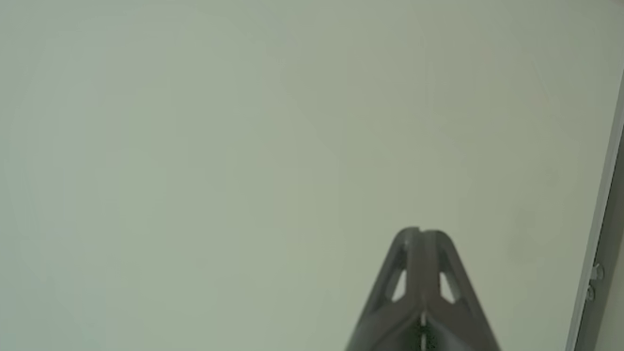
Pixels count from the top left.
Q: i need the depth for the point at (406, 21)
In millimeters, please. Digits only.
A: 690
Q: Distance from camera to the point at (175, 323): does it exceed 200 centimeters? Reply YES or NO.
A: NO
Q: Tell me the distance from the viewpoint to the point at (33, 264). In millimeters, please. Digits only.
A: 924
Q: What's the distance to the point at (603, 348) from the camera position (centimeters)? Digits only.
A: 84.5
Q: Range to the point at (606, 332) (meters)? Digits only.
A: 0.838
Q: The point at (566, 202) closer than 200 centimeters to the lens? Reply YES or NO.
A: YES
